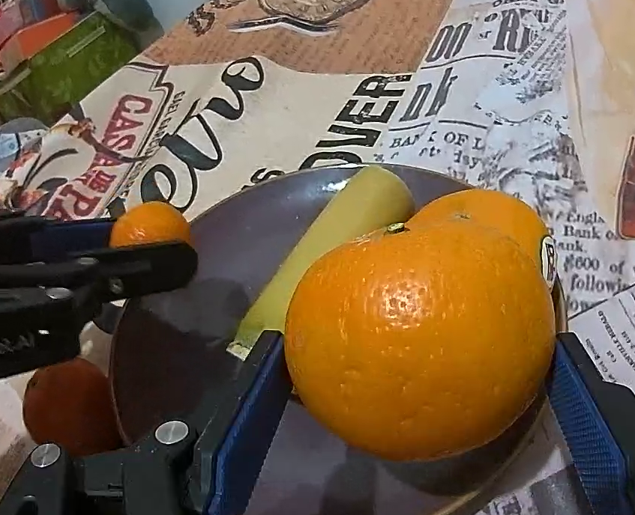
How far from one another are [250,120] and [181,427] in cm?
30.2

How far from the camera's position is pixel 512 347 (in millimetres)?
88

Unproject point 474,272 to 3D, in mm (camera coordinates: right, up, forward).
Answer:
(32, -3, 91)

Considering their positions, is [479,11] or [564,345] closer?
[564,345]

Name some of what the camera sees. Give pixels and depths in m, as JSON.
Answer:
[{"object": "large orange", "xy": [423, 338], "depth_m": 0.088}, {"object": "dark round plate", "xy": [181, 331], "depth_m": 0.213}, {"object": "darker orange fruit", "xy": [69, 405], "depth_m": 0.173}, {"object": "small mandarin", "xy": [150, 224], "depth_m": 0.177}]

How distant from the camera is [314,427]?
16.9 centimetres

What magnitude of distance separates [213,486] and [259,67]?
36.9cm

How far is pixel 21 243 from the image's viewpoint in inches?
6.58

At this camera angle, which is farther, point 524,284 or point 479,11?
point 479,11

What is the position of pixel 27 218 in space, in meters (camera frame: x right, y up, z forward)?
(-0.128, 0.014, 0.172)

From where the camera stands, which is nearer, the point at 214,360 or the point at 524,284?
the point at 524,284

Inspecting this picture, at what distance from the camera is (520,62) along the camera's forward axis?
28.0 cm

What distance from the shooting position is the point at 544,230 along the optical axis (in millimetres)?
149

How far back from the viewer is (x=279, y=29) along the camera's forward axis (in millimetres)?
411

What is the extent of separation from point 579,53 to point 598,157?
4.10 inches

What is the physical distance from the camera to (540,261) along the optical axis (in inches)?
5.51

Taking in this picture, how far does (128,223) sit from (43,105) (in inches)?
55.24

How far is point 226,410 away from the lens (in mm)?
87
